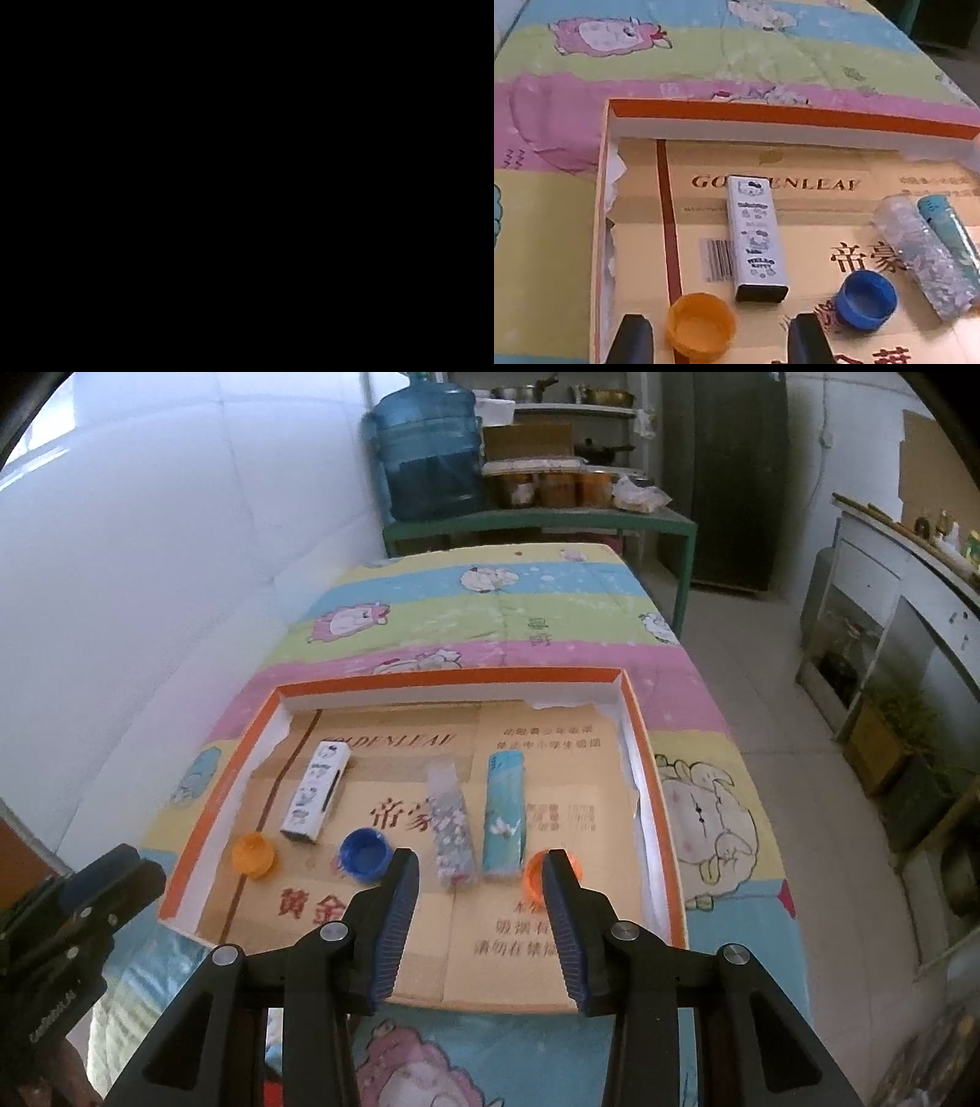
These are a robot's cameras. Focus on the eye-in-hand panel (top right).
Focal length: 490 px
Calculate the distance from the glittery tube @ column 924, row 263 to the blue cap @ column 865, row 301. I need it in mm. Around 43 millimeters, point to point.
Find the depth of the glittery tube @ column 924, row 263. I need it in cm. About 25.0 centimeters.
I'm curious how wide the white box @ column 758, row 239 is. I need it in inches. 1.0 inches or so.
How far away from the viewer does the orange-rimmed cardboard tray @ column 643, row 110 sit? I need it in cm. Roughly 30.8 centimeters.
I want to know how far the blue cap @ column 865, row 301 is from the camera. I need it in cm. It's roughly 23.9 centimeters from the lens.
